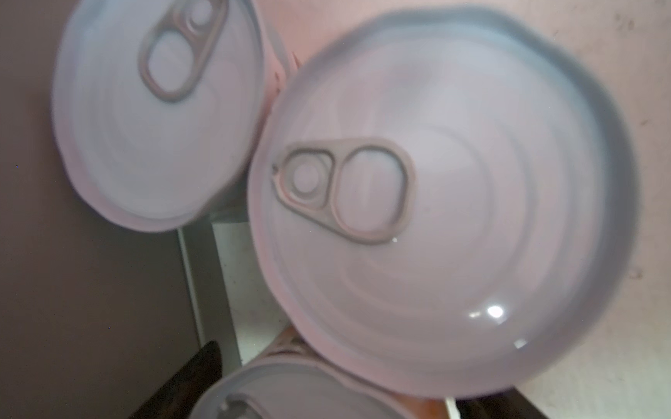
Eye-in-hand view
Prompt: Tell me the distance from the camera to the big can near x=441, y=201. [centimeters] A rough figure will do. Say it as you would aloud.
Response: Five centimetres

Prompt: Distance from camera: which is greater, the low can near x=297, y=409 or the spot at pixel x=219, y=371?
Response: The spot at pixel x=219, y=371

Prompt: Is the camera more than 10 centimetres away from the pink can near x=161, y=101?
Response: No

